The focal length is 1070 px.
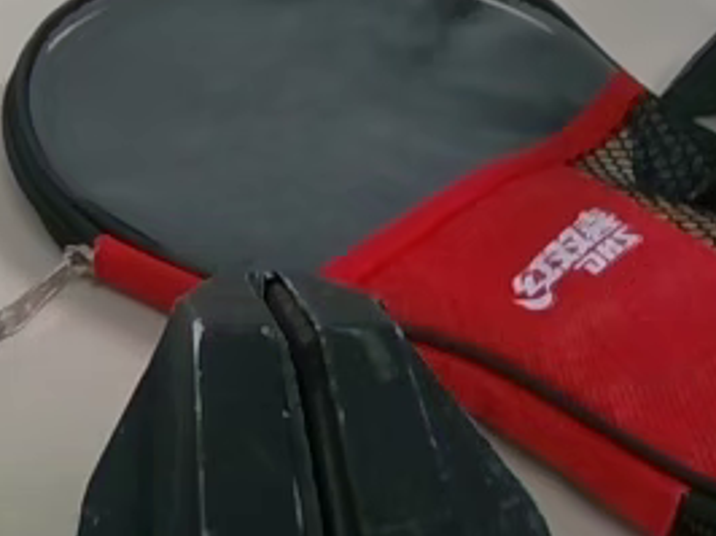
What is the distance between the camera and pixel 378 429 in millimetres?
70

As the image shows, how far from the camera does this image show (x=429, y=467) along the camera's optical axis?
0.07 m

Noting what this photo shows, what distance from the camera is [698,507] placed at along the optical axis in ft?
0.70

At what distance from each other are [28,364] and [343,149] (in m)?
0.11

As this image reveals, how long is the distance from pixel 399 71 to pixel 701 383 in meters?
0.15

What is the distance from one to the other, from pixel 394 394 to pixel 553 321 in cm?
17.4

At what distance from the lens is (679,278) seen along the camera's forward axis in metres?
0.25

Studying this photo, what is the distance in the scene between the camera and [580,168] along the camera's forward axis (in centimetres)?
29.5

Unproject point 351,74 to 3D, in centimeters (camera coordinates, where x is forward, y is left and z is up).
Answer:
(33.4, 0.3, 6.1)

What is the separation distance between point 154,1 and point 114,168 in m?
0.10

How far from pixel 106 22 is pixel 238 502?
1.031 feet

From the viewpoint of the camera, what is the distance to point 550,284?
0.823ft

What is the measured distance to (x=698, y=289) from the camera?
0.25m

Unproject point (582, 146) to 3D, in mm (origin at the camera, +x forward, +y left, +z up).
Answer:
(303, -60, 34)

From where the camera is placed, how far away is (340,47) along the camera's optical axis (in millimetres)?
347

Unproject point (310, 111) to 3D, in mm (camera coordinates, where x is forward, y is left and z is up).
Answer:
(317, 15, 47)

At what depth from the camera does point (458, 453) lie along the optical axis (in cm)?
7.1

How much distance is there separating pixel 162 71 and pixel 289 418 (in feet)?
0.90
